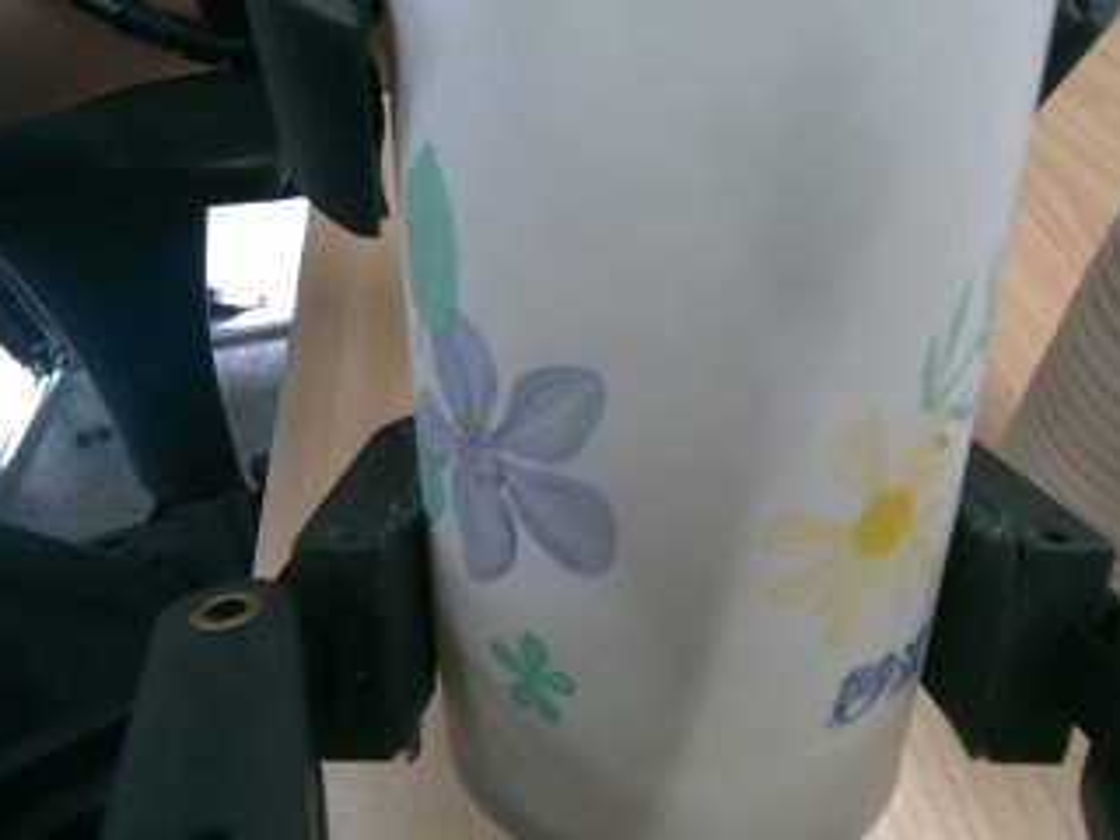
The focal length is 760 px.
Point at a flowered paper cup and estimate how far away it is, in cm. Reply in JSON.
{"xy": [712, 176], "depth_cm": 4.9}
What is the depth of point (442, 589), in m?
0.08
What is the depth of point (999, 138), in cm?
5.4
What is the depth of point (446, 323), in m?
0.06
